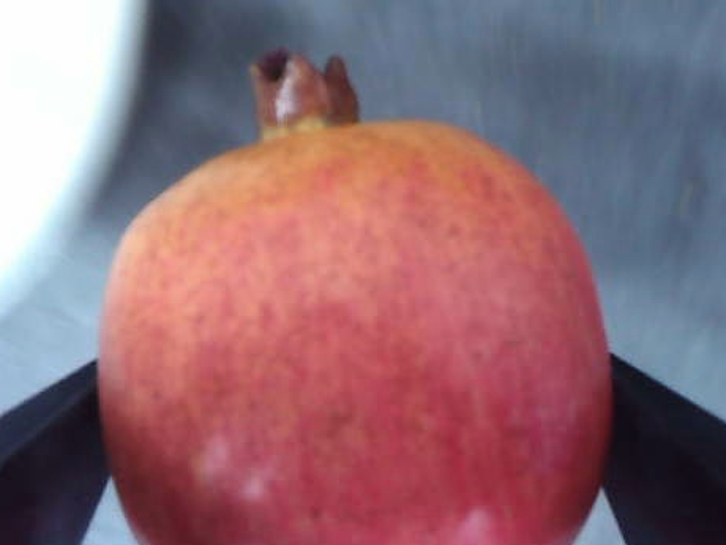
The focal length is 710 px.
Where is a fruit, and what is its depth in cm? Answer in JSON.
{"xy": [355, 359], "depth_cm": 7.7}
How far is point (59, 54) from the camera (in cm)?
16.0
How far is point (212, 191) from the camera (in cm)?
9.2
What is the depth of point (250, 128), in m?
0.16
